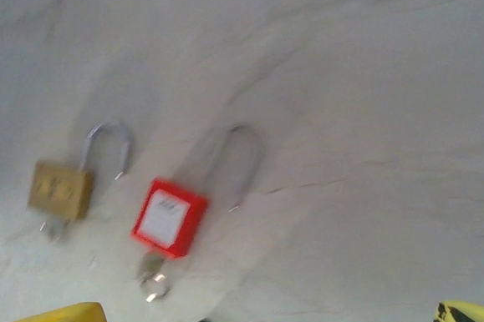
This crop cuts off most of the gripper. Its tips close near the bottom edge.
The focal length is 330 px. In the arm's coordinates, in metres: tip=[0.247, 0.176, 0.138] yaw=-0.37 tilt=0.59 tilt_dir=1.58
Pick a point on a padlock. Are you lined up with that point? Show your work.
Padlock: at (62, 188)
Where the gripper would land: (314, 263)
Error right in the image ≈ -0.191 m
Error up in the image ≈ 0.056 m
Image right, in the arm's axes = (cos(yaw), sin(yaw)) = (cos(-0.37), sin(-0.37)) = (0.932, -0.362)
Image up, in the arm's axes = (-sin(yaw), cos(yaw)) = (0.362, 0.932)
Move = error right · image right + error up · image up = -0.191 · (0.932, -0.362) + 0.056 · (0.362, 0.932) = (-0.158, 0.121) m
Goal = tip + move = (0.247, 0.176) + (-0.158, 0.121) = (0.089, 0.297) m
Distance to move = √((-0.158)² + 0.121²) = 0.199 m
Lined up (within 0.02 m)? 0.199 ≥ 0.02, so no
